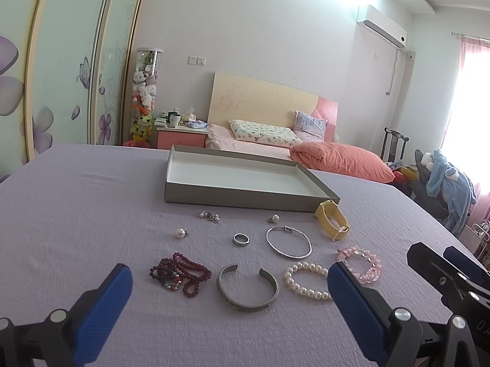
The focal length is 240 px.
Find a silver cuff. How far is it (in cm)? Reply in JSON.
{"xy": [247, 288], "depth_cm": 24.3}
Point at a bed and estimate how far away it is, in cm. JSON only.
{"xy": [249, 145], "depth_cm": 192.1}
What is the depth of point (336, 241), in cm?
35.5
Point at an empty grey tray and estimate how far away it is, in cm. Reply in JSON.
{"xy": [237, 196], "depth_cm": 38.1}
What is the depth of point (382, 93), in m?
2.517
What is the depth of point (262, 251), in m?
0.302
